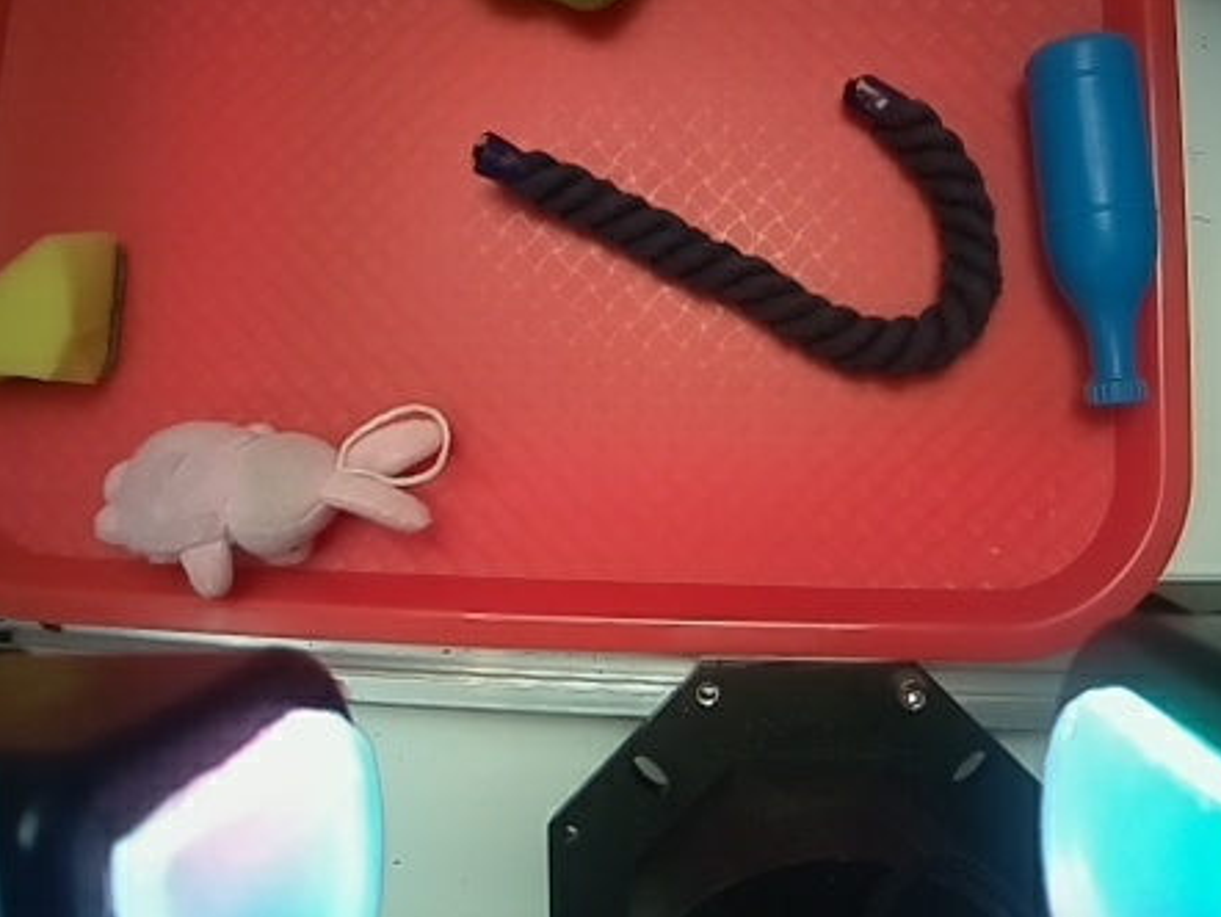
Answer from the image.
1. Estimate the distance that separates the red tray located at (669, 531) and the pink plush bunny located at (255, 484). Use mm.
124 mm
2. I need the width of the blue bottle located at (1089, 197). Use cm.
3.3 cm
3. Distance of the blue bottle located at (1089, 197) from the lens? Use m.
0.268 m
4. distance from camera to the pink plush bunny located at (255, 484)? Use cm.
26.3 cm
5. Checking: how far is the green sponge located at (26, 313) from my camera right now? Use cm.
27.1 cm
